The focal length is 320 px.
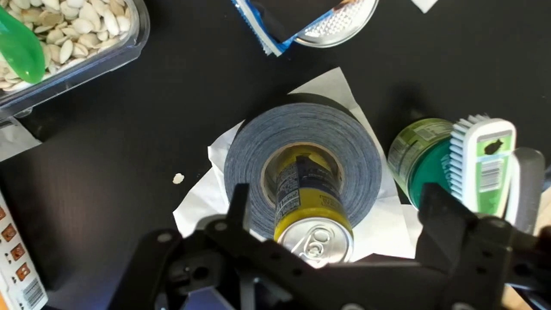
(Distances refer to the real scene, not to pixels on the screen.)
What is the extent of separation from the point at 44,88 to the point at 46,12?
66mm

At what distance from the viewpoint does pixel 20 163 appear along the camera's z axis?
36.3 centimetres

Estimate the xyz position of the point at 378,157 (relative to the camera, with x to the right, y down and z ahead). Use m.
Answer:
(0.093, 0.001, 0.291)

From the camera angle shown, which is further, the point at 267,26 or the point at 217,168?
the point at 217,168

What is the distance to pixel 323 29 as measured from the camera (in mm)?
240

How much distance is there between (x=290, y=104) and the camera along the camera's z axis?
0.907 ft

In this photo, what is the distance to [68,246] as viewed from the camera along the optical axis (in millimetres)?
408

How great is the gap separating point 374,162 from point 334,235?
10.6 centimetres

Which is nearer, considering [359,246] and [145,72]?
[145,72]

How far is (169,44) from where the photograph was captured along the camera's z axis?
308mm

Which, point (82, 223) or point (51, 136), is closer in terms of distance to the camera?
point (51, 136)

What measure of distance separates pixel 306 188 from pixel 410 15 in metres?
0.192

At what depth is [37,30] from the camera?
0.873ft

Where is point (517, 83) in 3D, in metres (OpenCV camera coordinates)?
(0.237, -0.073, 0.313)

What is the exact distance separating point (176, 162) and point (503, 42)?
352 millimetres

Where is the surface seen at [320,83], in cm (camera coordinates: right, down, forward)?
(4.2, -7.3, 31.4)

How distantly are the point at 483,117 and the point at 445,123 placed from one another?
5.5cm

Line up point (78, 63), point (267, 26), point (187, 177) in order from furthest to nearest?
point (187, 177), point (78, 63), point (267, 26)

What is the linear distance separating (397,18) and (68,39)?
290mm

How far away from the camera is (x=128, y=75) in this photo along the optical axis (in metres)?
0.320

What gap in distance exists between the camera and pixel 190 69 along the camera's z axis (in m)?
0.316

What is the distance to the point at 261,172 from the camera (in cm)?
30.9

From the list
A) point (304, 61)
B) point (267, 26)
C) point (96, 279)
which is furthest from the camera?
point (96, 279)
